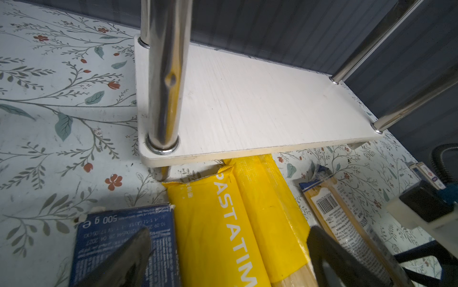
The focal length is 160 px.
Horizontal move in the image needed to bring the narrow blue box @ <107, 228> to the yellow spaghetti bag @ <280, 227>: right.
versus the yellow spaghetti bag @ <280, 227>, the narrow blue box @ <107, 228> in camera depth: closer
